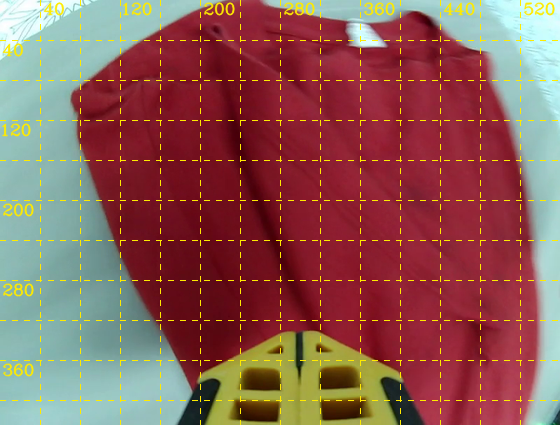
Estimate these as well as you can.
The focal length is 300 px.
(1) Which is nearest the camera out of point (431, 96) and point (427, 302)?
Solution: point (427, 302)
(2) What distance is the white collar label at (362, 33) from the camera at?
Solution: 17.9cm
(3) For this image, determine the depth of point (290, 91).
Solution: 14.3cm
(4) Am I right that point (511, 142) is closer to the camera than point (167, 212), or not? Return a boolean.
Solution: false
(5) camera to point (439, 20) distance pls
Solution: 23.7cm
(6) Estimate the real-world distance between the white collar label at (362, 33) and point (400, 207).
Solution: 12.7cm
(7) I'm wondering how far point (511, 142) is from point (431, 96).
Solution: 12.3cm
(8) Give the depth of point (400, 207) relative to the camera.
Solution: 16.1cm
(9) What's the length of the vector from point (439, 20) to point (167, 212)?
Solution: 32.3cm
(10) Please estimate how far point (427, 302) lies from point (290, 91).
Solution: 14.3cm
